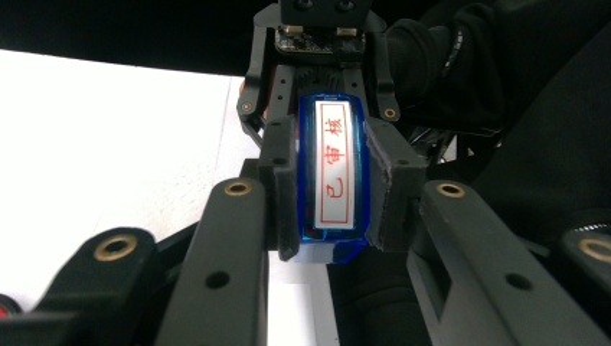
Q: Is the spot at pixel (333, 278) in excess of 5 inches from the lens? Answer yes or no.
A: Yes.
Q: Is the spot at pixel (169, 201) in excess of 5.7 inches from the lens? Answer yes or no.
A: Yes.
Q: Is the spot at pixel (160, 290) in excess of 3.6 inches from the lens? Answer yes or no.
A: No.
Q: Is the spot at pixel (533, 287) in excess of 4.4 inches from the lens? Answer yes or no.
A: No.
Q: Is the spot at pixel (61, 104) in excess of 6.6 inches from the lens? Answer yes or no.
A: Yes.
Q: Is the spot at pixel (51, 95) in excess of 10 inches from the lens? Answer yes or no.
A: Yes.
